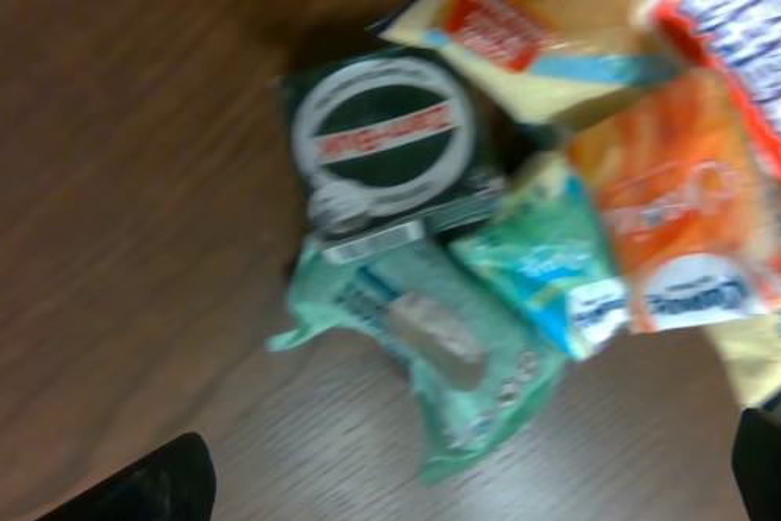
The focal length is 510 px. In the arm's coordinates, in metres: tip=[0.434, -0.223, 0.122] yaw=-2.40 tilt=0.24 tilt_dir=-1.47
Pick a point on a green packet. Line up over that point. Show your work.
Green packet: at (399, 295)
Going straight down, the gripper lands at: (422, 318)
Gap right in the picture ≈ -0.008 m
Gap up in the picture ≈ 0.009 m
Picture right, in the arm's axes = (cos(yaw), sin(yaw)) = (cos(-2.40), sin(-2.40)) = (-0.737, -0.675)
Picture up, in the arm's axes = (-sin(yaw), cos(yaw)) = (0.675, -0.737)
Move = gap right · picture right + gap up · picture up = -0.008 · (-0.737, -0.675) + 0.009 · (0.675, -0.737) = (0.012, -0.001) m
Goal = tip + move = (0.434, -0.223) + (0.012, -0.001) = (0.446, -0.224) m
Length of the move = √(0.012² + (-0.001)²) = 0.012 m
Lined up before moving (within 0.02 m)? 0.012 < 0.02, so yes
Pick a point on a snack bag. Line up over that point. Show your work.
Snack bag: at (661, 159)
Going straight down, the gripper lands at: (422, 318)
Gap right in the picture ≈ 0.072 m
Gap up in the picture ≈ 0.058 m
Picture right, in the arm's axes = (cos(yaw), sin(yaw)) = (cos(-2.40), sin(-2.40)) = (-0.737, -0.675)
Picture up, in the arm's axes = (-sin(yaw), cos(yaw)) = (0.675, -0.737)
Move = gap right · picture right + gap up · picture up = 0.072 · (-0.737, -0.675) + 0.058 · (0.675, -0.737) = (-0.014, -0.091) m
Goal = tip + move = (0.434, -0.223) + (-0.014, -0.091) = (0.420, -0.314) m
Length of the move = √((-0.014)² + (-0.091)²) = 0.092 m
Lined up before moving (within 0.02 m)? 0.092 ≥ 0.02, so no
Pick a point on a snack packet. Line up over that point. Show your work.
Snack packet: at (389, 135)
Going straight down, the gripper lands at: (422, 318)
Gap right in the picture ≈ -0.011 m
Gap up in the picture ≈ 0.064 m
Picture right, in the arm's axes = (cos(yaw), sin(yaw)) = (cos(-2.40), sin(-2.40)) = (-0.737, -0.675)
Picture up, in the arm's axes = (-sin(yaw), cos(yaw)) = (0.675, -0.737)
Move = gap right · picture right + gap up · picture up = -0.011 · (-0.737, -0.675) + 0.064 · (0.675, -0.737) = (0.051, -0.040) m
Goal = tip + move = (0.434, -0.223) + (0.051, -0.040) = (0.485, -0.263) m
Length of the move = √(0.051² + (-0.040)²) = 0.065 m
Lined up before moving (within 0.02 m)? 0.065 ≥ 0.02, so no
